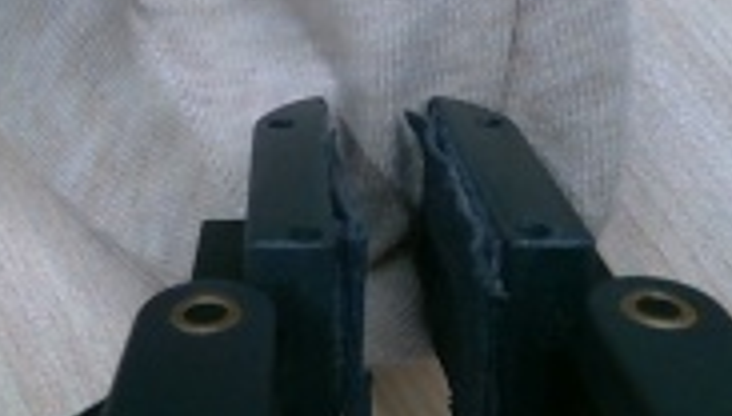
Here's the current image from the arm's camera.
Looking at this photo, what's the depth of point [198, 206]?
10.0cm
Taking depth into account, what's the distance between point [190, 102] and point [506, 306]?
4.8cm
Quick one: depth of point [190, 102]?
10.0cm
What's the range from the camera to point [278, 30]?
10.0cm
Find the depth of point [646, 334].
6.3cm
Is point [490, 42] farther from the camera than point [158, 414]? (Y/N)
Y
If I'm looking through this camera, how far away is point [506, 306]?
6.9cm
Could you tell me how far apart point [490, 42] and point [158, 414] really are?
6.3cm
